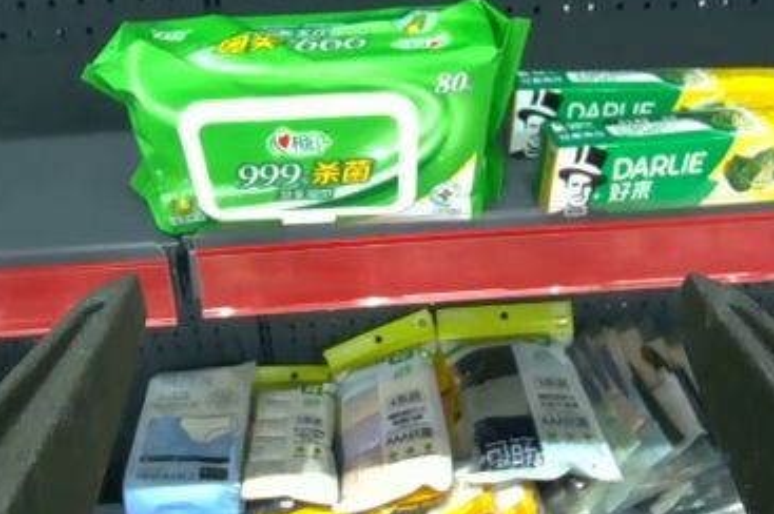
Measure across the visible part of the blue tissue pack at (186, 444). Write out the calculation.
Actual size: about 11.7 cm
Edge pixels: (133, 440), (242, 450)
Apparent size = sqrt((242 - 133)^2 + (450 - 440)^2) = 109 px
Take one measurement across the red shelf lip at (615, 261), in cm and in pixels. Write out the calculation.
Actual size: about 4.0 cm
Edge pixels: (613, 221), (617, 289)
Apparent size = sqrt((617 - 613)^2 + (289 - 221)^2) = 68 px
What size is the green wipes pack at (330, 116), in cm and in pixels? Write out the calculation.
Actual size: about 18.3 cm
Edge pixels: (135, 129), (507, 105)
Apparent size = sqrt((507 - 135)^2 + (129 - 105)^2) = 373 px
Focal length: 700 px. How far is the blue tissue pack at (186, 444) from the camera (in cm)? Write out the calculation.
Depth = focal length * actual size / apparent size = 700 * 11.7 / 109 = 75.1 cm
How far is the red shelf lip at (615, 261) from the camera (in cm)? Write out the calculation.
Depth = focal length * actual size / apparent size = 700 * 4.0 / 68 = 41.2 cm
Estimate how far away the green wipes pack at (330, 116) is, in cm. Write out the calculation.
Depth = focal length * actual size / apparent size = 700 * 18.3 / 373 = 34.3 cm
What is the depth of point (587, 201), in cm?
39.6
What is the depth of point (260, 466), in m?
0.73
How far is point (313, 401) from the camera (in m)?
0.79
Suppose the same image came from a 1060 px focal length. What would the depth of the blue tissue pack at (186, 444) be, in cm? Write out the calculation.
Depth = focal length * actual size / apparent size = 1060 * 11.7 / 109 = 113.8 cm
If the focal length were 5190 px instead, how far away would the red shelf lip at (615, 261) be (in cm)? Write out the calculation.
Depth = focal length * actual size / apparent size = 5190 * 4.0 / 68 = 305.3 cm
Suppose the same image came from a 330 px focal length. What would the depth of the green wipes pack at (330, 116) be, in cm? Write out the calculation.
Depth = focal length * actual size / apparent size = 330 * 18.3 / 373 = 16.2 cm
